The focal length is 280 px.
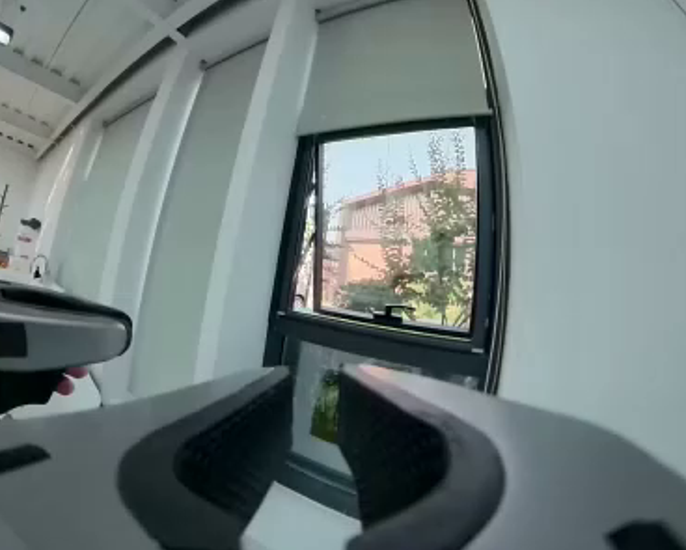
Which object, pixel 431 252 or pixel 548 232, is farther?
pixel 431 252

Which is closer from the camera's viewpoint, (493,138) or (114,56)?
(493,138)

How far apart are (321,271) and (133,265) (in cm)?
104.7

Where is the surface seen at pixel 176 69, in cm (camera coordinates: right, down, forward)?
(-105.5, -128.8, 131.1)

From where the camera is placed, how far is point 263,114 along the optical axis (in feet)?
2.790

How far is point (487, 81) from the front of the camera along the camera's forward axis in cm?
76.1

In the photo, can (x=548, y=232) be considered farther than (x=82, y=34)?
No

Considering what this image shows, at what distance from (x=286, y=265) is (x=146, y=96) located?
2256 mm

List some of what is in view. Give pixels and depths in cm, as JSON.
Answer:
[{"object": "roller blind", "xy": [397, 66], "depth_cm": 88.8}]

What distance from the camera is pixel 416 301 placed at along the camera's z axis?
1086mm

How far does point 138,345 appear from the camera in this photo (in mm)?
1349

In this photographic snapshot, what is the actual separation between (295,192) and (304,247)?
240mm

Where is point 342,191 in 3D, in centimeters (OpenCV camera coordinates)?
(-0.1, -35.8, 117.0)

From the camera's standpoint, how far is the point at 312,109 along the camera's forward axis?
3.342 ft

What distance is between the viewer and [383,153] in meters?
1.078

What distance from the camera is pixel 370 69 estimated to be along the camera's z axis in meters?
0.933

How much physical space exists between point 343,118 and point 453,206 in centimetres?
52.5

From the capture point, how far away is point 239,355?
897 mm
